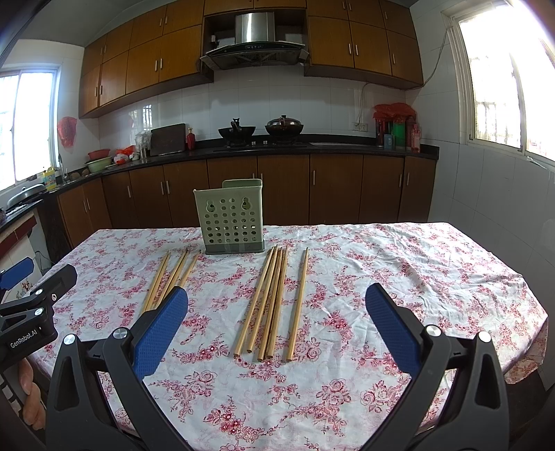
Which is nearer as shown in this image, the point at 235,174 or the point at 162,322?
the point at 162,322

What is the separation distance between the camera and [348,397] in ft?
0.529

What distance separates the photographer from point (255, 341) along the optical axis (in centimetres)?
24.0

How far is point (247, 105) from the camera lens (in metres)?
1.779

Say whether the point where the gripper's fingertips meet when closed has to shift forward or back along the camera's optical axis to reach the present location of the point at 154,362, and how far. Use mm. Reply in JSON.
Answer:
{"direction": "back", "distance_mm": 67}

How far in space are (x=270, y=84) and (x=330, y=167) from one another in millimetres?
1037

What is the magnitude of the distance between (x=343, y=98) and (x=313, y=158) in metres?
0.901

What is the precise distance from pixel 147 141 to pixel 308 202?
1.739m

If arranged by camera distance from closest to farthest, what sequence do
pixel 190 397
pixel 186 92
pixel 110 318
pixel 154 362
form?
pixel 154 362
pixel 190 397
pixel 110 318
pixel 186 92

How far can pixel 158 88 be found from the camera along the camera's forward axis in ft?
4.833

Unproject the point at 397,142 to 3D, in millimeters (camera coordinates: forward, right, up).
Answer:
(1671, 1130, 774)

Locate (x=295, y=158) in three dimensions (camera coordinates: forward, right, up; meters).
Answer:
(1.454, 0.131, 0.468)

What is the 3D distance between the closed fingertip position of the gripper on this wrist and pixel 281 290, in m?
0.206

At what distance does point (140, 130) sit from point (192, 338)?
241.4cm

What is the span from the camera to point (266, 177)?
150.5 centimetres

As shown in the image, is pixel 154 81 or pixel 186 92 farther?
pixel 186 92

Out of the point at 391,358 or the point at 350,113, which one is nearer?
the point at 391,358

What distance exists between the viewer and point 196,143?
1.896 m

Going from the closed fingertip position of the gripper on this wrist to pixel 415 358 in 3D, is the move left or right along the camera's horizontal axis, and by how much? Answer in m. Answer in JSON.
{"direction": "right", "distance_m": 0.048}

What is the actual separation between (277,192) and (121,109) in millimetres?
2116

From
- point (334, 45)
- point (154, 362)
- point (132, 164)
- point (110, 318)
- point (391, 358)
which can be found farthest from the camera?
point (132, 164)

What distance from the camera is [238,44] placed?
1.176m

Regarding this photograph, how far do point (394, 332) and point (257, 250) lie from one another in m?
0.379

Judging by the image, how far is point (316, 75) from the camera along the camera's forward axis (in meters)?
1.609

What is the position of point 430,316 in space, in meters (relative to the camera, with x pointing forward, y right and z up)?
(0.239, 0.230, -0.136)

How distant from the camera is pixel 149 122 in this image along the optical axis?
180.1cm

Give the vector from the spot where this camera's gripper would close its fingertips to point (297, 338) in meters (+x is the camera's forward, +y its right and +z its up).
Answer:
(0.113, 0.024, -0.106)
